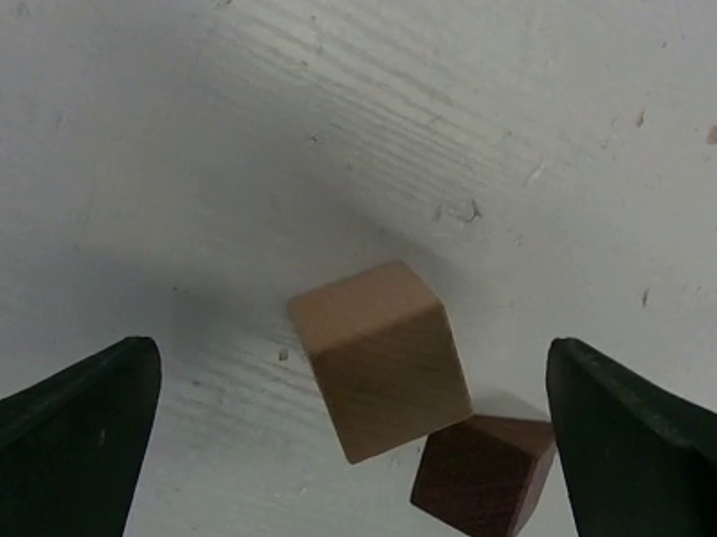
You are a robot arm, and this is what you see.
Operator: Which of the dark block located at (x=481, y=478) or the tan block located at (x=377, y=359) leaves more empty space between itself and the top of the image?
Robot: The dark block.
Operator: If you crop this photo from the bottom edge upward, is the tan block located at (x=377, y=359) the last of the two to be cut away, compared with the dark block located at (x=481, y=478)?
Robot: Yes.
